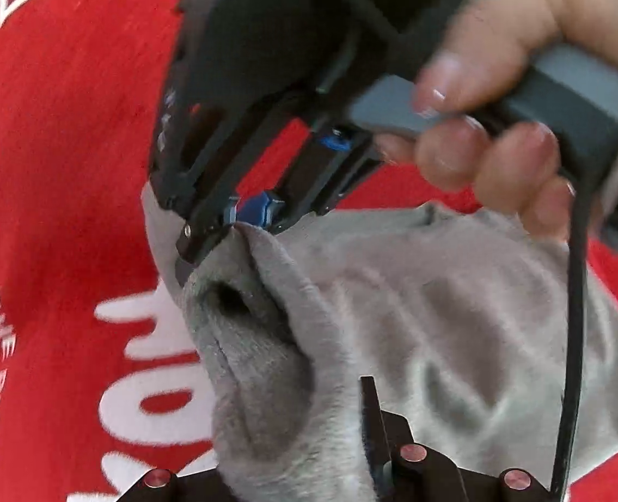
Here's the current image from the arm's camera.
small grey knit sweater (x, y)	column 445, row 322
